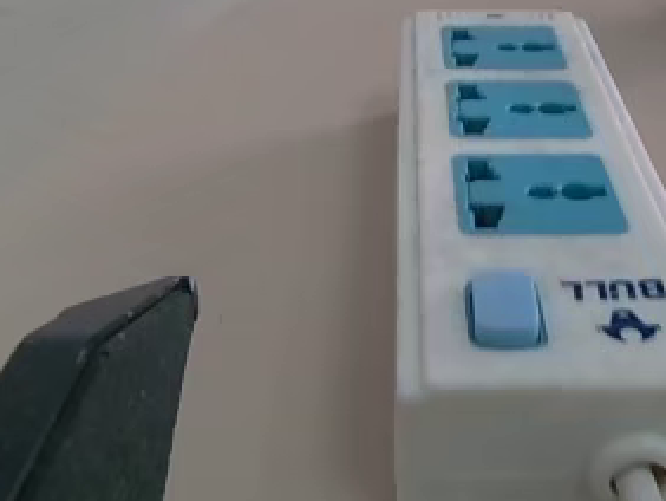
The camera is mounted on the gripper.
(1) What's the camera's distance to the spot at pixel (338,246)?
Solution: Roughly 0.242 metres from the viewpoint.
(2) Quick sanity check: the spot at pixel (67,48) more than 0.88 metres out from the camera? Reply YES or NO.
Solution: NO
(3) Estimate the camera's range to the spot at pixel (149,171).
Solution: The camera is 0.278 metres from the spot at pixel (149,171).
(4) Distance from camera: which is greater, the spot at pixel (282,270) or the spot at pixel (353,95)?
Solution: The spot at pixel (353,95) is deeper.
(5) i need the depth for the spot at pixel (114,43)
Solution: Roughly 0.360 metres.
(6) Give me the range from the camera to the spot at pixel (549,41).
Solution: I'd estimate 0.253 metres.
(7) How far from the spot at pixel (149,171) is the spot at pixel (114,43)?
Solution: My estimate is 0.104 metres.
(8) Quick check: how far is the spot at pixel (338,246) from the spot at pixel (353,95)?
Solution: 0.090 metres
